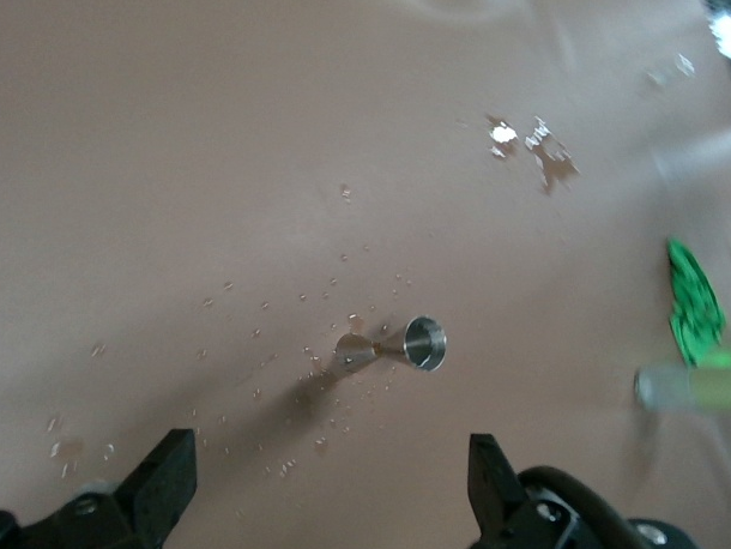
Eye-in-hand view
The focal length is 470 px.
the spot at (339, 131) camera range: 538 millimetres
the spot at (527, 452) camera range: 612 millimetres
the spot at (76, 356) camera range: 351 millimetres
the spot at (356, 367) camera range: 489 millimetres
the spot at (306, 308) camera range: 470 millimetres
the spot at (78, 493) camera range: 335 millimetres
